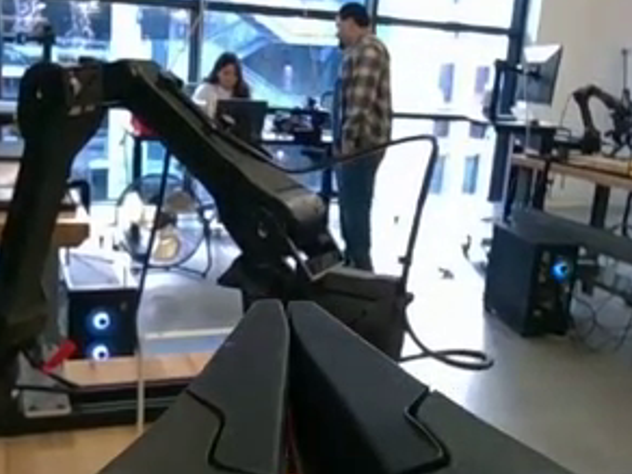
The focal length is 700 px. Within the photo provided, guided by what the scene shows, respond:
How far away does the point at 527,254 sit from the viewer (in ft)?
12.11

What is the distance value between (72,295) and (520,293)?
7.709 feet

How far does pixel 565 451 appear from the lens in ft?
8.71

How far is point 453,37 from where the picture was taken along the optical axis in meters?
5.35

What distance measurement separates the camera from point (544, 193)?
157.81 inches

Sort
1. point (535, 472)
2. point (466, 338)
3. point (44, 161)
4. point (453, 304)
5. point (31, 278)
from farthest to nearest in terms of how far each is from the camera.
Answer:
point (453, 304), point (466, 338), point (31, 278), point (44, 161), point (535, 472)

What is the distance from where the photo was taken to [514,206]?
4051mm

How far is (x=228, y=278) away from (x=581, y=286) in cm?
360.9

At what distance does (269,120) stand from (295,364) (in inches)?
185.32

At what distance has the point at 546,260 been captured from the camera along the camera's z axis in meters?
3.66

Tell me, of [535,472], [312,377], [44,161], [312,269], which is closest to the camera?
[535,472]

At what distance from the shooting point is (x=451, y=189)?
5.52 m

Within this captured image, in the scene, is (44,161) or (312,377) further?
(44,161)

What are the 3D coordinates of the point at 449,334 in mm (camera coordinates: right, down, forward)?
(657, 487, 3668)

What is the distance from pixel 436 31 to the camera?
5.30 meters

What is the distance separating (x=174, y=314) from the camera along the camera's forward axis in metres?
3.37

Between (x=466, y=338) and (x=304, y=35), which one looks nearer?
(x=466, y=338)

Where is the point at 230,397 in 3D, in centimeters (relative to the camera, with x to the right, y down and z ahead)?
(-0.9, 1.7, 7.5)

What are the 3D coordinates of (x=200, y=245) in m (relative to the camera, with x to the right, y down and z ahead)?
(-0.658, 0.046, 3.937)

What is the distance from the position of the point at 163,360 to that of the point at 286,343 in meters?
0.91

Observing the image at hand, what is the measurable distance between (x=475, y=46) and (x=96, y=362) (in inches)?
195.99

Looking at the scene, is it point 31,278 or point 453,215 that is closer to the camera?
point 31,278

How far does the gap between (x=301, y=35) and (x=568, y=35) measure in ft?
6.34
